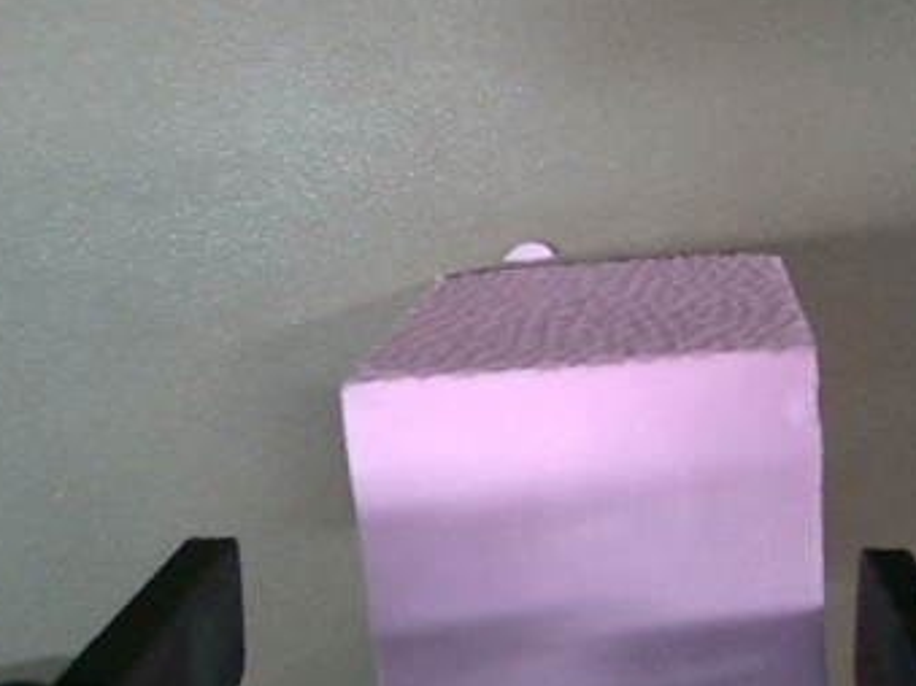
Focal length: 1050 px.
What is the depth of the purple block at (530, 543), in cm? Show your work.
True size ≈ 5.8 cm
Edges: (362, 550), (819, 533)
Size in the image = √((819 − 362)² + (550 − 533)²) = 457 px
Distance from the camera = focal length × true size ÷ size in the image = 1050 × 5.8 ÷ 457 = 13.3 cm
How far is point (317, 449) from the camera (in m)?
0.197
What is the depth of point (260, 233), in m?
0.192
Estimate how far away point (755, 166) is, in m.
0.185
